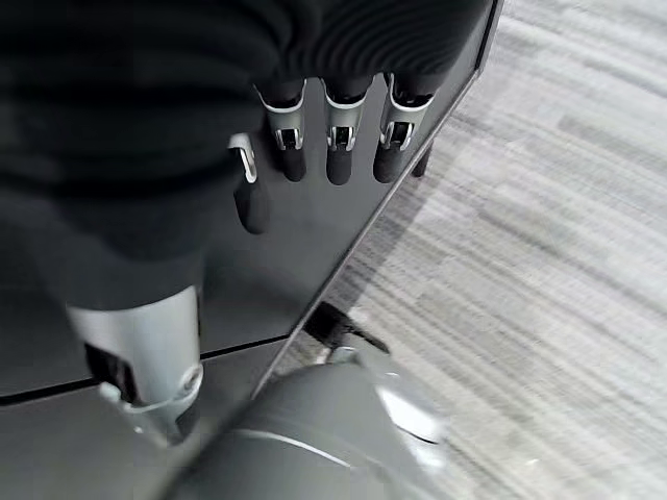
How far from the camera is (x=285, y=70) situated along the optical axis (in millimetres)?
72

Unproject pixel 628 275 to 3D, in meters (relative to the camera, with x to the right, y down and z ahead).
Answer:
(0.469, 0.018, 0.498)

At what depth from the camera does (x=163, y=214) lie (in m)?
0.06

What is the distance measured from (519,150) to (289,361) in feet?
1.80

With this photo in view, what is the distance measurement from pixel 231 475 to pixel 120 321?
0.09m

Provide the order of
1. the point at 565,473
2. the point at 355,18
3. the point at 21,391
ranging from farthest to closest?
the point at 565,473
the point at 21,391
the point at 355,18

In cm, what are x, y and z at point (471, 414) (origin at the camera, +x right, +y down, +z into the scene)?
(23.6, 23.3, 51.1)

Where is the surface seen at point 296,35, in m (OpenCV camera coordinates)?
(-0.004, -0.044, 0.065)

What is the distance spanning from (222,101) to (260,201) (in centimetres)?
11.0

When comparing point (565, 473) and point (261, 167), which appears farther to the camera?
point (565, 473)

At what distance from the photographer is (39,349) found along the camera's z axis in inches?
4.25

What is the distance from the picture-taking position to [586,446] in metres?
0.47

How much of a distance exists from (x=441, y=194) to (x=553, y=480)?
46.9 cm

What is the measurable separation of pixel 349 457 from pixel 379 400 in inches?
2.31

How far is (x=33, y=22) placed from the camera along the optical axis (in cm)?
3.8

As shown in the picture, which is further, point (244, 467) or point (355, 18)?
point (244, 467)

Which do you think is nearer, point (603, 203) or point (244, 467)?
point (244, 467)

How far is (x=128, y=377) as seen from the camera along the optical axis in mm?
74

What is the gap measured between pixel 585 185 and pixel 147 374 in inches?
26.57

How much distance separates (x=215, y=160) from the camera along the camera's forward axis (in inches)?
2.44

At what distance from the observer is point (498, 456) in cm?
49.4

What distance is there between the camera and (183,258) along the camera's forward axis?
0.219 feet

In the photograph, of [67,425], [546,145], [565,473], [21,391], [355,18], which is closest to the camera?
[355,18]
